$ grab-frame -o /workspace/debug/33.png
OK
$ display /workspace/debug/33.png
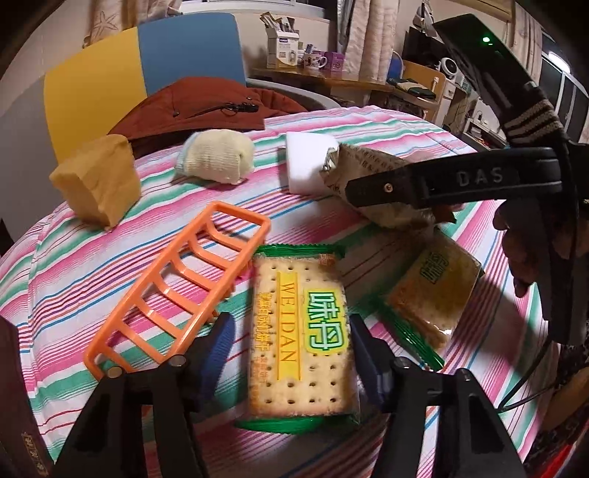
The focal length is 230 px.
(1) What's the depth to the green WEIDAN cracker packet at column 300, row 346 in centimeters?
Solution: 9.9
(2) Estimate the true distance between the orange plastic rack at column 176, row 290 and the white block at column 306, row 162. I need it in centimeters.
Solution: 15.8
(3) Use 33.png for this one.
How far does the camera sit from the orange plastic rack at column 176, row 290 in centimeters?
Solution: 13.1
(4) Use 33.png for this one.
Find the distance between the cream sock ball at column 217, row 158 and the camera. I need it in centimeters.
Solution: 18.0
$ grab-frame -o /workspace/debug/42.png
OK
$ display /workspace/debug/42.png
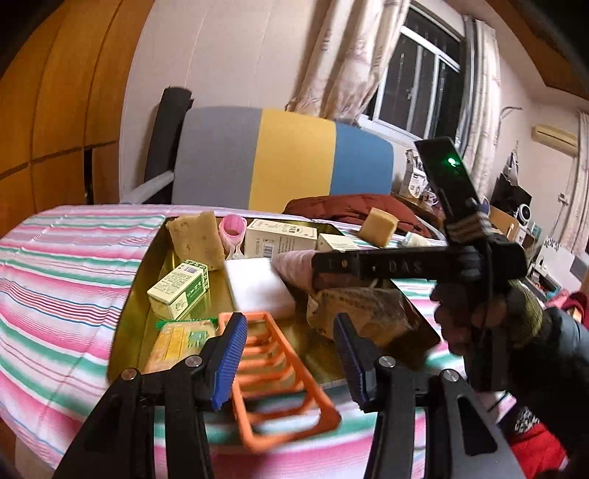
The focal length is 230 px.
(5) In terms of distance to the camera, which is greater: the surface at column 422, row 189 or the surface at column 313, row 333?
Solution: surface at column 422, row 189
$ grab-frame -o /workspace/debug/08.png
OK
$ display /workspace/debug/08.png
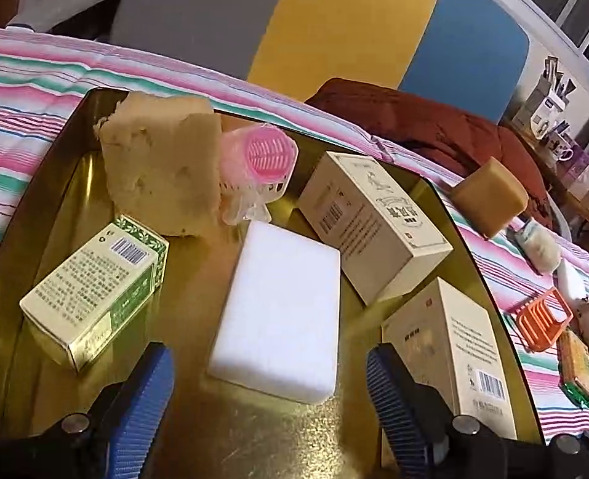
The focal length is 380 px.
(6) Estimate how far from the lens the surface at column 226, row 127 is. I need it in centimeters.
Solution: 24.5
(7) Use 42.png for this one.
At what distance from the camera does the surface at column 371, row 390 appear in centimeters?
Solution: 6.7
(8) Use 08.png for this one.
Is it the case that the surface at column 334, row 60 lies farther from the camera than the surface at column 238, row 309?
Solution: yes
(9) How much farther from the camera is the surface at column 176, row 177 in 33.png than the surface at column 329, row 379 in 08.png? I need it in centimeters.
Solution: 4.4
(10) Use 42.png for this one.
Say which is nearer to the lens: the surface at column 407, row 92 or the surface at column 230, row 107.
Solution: surface at column 230, row 107
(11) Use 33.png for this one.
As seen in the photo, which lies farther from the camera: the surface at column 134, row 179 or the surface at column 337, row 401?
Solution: surface at column 134, row 179
